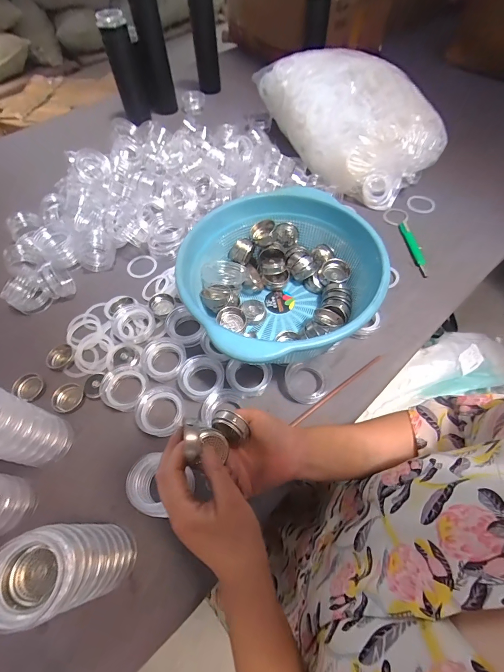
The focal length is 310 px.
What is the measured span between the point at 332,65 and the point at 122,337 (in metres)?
0.76

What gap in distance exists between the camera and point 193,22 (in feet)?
2.92

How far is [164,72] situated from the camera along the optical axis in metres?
0.89

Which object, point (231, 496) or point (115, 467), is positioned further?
point (115, 467)

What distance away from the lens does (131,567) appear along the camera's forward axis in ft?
1.24

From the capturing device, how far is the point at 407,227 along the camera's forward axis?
2.151 ft

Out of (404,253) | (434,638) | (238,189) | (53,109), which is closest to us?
(434,638)

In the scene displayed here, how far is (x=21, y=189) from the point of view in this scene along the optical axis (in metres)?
0.99

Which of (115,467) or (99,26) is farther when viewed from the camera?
(99,26)

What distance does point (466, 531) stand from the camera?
205mm

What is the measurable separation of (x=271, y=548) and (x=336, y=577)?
0.29 metres

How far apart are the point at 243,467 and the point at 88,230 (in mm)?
532

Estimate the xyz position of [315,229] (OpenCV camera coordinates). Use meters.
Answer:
(0.105, -0.177, 0.522)

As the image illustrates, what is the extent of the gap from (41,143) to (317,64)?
811 millimetres

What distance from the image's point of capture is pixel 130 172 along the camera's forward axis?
73.0cm

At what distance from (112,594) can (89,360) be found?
32.1 centimetres

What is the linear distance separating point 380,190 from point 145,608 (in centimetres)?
83.0

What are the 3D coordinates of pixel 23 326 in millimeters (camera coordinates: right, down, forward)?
(-431, -18, 591)

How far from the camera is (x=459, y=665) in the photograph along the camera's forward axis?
16.7cm

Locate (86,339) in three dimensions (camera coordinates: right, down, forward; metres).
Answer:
(-0.281, 0.006, 0.535)

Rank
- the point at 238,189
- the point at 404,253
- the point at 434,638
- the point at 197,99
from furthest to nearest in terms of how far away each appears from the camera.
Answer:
the point at 197,99, the point at 238,189, the point at 404,253, the point at 434,638

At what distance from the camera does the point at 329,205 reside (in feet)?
1.59

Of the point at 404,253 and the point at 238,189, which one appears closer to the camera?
the point at 404,253
